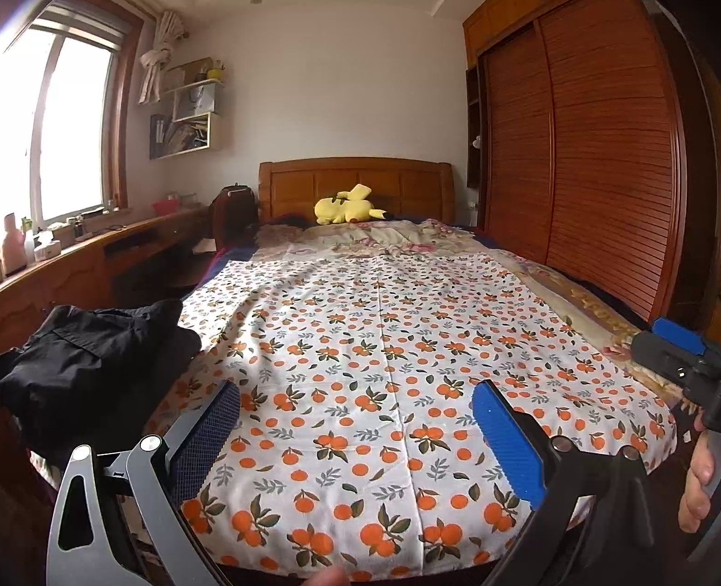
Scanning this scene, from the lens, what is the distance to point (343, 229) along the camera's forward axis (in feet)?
5.82

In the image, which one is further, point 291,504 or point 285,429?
point 285,429

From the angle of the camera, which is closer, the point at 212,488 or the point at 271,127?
the point at 212,488

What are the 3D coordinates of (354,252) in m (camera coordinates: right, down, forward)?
(-0.027, -0.199, 1.387)

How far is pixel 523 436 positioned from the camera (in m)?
0.07

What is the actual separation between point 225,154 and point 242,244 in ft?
3.38

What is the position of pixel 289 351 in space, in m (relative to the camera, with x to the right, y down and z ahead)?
(-0.151, 0.123, 0.581)

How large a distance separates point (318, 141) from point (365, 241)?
3.241ft

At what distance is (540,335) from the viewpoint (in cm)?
61.6

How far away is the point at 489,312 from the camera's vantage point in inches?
29.48

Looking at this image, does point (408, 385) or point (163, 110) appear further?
point (163, 110)

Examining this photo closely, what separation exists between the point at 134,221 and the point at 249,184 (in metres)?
0.95

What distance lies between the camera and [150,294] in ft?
3.94

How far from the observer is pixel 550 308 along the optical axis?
0.71 meters

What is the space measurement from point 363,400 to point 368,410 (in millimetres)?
27

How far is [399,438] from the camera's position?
0.36 metres

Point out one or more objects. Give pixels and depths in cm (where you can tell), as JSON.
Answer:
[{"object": "black garment", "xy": [94, 357]}, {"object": "orange-print sheet", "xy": [381, 362], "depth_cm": 54.9}, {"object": "bed", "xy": [603, 325]}]

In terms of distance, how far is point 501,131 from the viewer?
1437 millimetres
